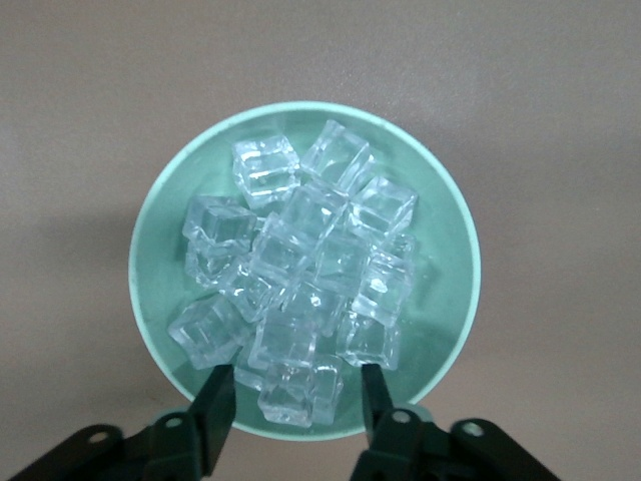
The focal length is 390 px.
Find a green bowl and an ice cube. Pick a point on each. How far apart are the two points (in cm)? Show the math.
Green bowl: pixel (437, 318), depth ≈ 16.0 cm
Ice cube: pixel (265, 164), depth ≈ 15.6 cm
Offset across the image ≈ 9.4 cm
Depth offset = 16.0 - 15.6 = 0.4 cm
Distance = sqrt(offset across the image^2 + depth offset^2) = sqrt(9.4^2 + 0.4^2) = 9.4 cm
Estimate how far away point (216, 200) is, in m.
0.16
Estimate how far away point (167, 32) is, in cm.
17.8
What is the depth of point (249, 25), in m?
0.18
